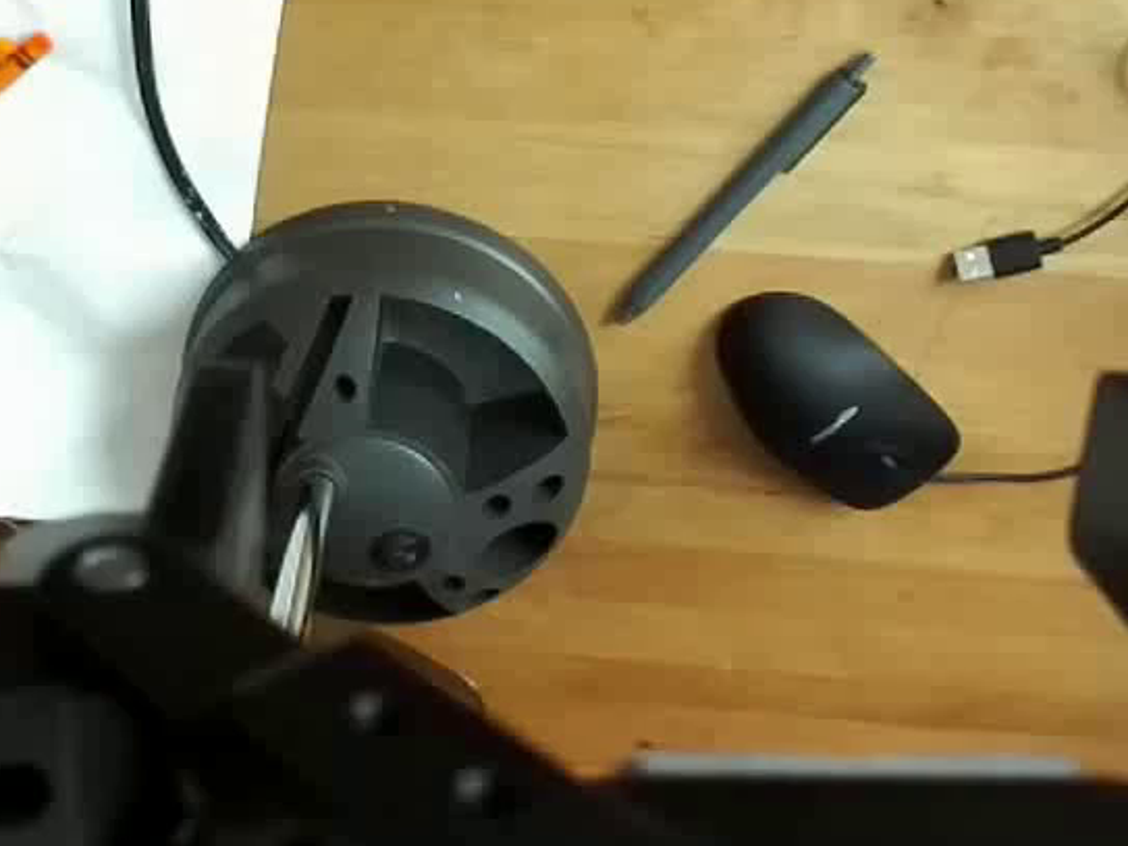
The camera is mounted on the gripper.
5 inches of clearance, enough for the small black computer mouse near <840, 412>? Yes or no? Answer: yes
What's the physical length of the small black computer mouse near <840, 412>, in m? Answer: A ruler laid along the small black computer mouse near <840, 412> would read about 0.100 metres.
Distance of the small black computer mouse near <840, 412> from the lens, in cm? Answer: From the viewpoint of this photo, the small black computer mouse near <840, 412> is 58.0 centimetres away.
